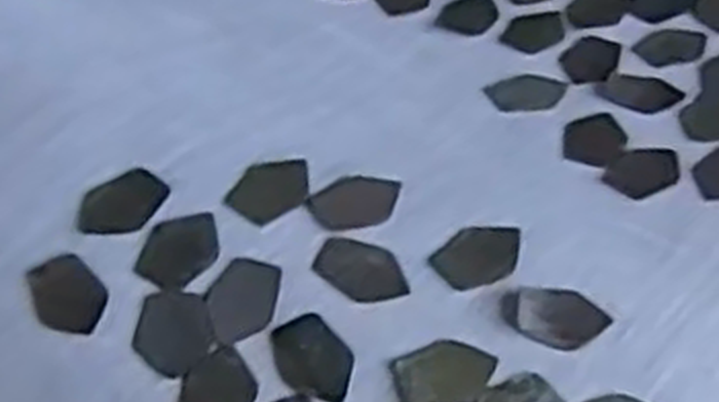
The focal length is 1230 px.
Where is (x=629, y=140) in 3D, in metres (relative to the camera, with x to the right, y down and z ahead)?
(0.178, -0.040, 0.809)

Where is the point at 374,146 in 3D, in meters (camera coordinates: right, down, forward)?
(0.010, -0.034, 0.778)

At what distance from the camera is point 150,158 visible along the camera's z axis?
2.443 feet

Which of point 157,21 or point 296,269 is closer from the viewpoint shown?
point 296,269

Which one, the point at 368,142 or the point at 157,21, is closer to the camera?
the point at 368,142

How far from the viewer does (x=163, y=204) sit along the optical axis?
72.4cm

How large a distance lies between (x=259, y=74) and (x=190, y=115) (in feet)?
0.242

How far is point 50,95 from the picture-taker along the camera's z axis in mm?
797

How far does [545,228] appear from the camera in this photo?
731mm

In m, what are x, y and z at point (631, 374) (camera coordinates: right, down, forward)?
(0.148, 0.094, 0.665)

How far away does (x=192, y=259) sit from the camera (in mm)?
703

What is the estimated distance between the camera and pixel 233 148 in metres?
0.757

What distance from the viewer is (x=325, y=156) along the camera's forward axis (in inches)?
30.00

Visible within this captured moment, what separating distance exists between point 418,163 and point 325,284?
114 millimetres

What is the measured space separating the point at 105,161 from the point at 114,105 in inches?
2.32

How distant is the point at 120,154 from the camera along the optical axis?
0.747 m

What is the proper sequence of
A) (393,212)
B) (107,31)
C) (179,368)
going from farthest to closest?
(107,31)
(393,212)
(179,368)

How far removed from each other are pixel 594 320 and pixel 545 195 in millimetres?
99

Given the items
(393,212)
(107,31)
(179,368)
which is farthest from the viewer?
(107,31)

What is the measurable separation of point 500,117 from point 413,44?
0.103m

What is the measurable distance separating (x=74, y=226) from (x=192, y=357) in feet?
0.368

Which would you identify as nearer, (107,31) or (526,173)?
(526,173)

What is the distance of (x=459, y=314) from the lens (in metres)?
0.688
